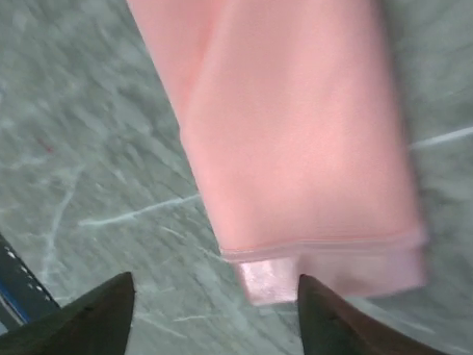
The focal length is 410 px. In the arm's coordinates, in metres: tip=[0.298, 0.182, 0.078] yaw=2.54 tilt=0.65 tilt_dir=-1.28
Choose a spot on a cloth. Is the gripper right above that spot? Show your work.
Cloth: pixel (274, 74)
Where the gripper would land: (261, 241)
Error right in the picture ≈ 0.004 m
Error up in the picture ≈ 0.068 m
Picture right, in the arm's axes = (cos(yaw), sin(yaw)) = (cos(2.54), sin(2.54)) = (-0.824, 0.566)
Picture up, in the arm's axes = (-sin(yaw), cos(yaw)) = (-0.566, -0.824)
Move = error right × picture right + error up × picture up = 0.004 × (-0.824, 0.566) + 0.068 × (-0.566, -0.824) = (-0.042, -0.054) m
Target = tip + move = (0.298, 0.182) + (-0.042, -0.054) = (0.256, 0.128) m
Length of the move = √((-0.042)² + (-0.054)²) = 0.068 m
Lined up (within 0.02 m)? 0.068 ≥ 0.02, so no
